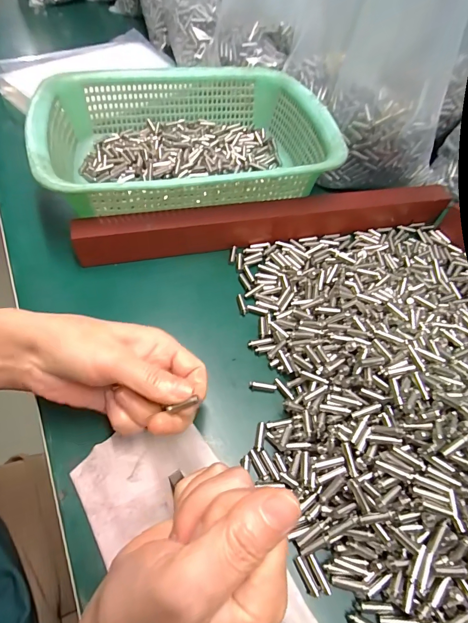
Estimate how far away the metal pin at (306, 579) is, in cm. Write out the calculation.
Opposite edges: (297, 556), (316, 597)
True span: about 2.7 cm
Apparent span = sqrt((316 - 297)^2 + (597 - 556)^2) = 45 px
Focal length: about 350 px
Depth = focal length * true span / apparent span = 350 * 2.7 / 45 = 21.0 cm
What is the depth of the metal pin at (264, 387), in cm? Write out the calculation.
Opposite edges: (249, 385), (277, 389)
True span: about 2.2 cm
Apparent span = sqrt((277 - 249)^2 + (389 - 385)^2) = 28 px
Depth = focal length * true span / apparent span = 350 * 2.2 / 28 = 27.5 cm
